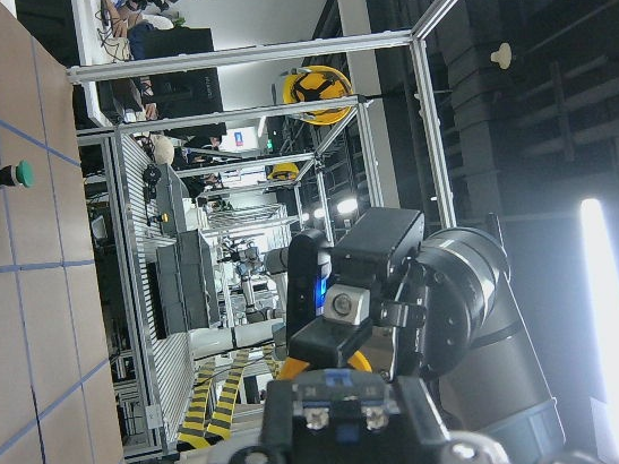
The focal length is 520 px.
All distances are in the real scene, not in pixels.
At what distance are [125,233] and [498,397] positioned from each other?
5.479 feet

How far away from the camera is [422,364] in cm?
30.1

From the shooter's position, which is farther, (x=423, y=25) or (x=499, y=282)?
(x=423, y=25)

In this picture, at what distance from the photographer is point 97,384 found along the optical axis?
1169 mm

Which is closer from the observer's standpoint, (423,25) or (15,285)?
(15,285)

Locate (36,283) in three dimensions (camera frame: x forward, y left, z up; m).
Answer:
(0.906, 0.474, -0.089)

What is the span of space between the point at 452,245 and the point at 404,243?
0.12m

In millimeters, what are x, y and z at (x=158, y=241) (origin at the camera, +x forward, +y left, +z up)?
(2328, 670, -43)

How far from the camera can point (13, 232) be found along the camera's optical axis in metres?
0.83

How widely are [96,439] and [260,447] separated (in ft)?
3.76

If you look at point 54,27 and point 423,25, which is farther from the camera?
point 54,27

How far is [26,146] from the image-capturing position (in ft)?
3.13

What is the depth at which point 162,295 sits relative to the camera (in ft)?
6.78

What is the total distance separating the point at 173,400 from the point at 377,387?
7.239ft

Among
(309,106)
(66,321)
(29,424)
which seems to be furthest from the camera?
(309,106)

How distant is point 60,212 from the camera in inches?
42.91

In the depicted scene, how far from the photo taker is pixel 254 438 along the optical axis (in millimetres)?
131

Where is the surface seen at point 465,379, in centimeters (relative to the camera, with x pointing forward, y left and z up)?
(40.9, -12.0, -11.4)

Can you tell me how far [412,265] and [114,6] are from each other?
252.5 centimetres

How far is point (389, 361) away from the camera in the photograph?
0.824ft

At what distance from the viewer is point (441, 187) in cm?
139.3

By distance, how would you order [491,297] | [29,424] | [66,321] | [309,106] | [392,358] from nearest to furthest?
1. [392,358]
2. [491,297]
3. [29,424]
4. [66,321]
5. [309,106]

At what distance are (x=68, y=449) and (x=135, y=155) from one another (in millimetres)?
1421
